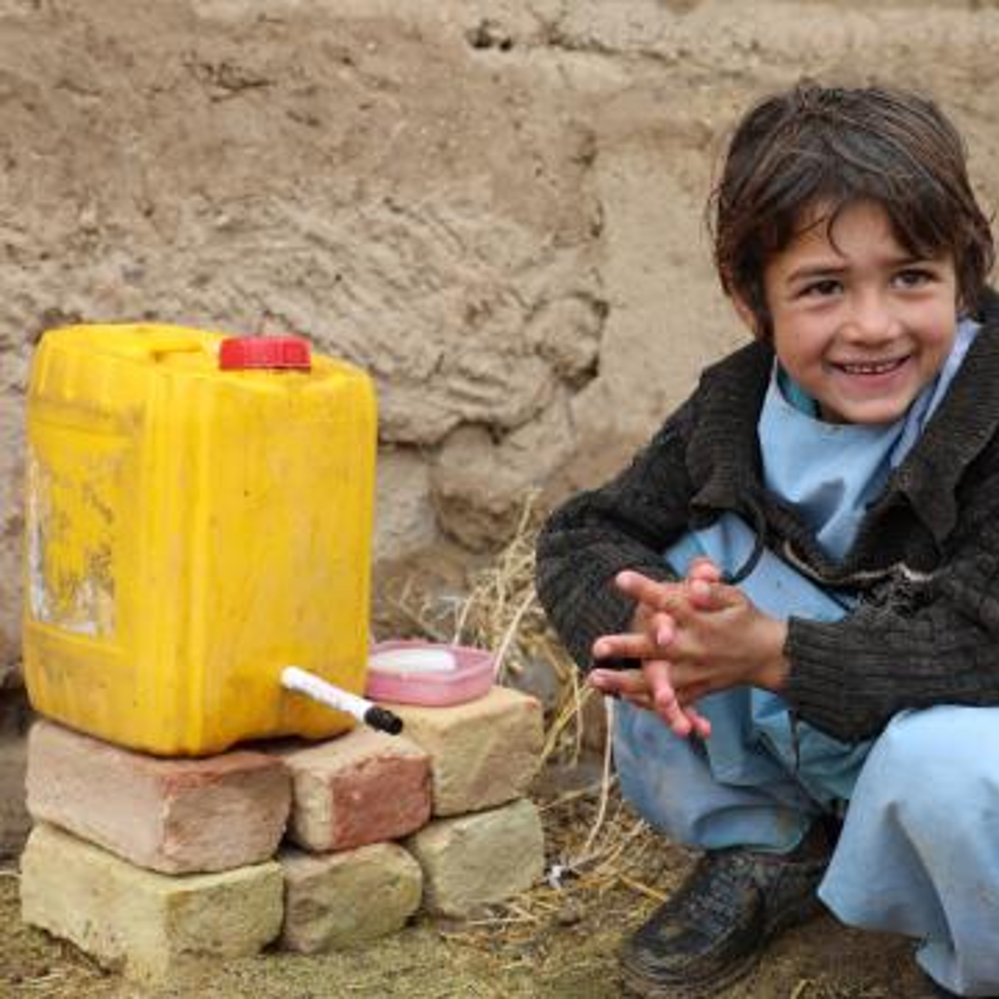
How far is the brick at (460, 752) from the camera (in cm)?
299.2
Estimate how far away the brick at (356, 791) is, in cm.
284.4
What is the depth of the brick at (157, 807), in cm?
273.0
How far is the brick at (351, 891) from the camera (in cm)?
284.6
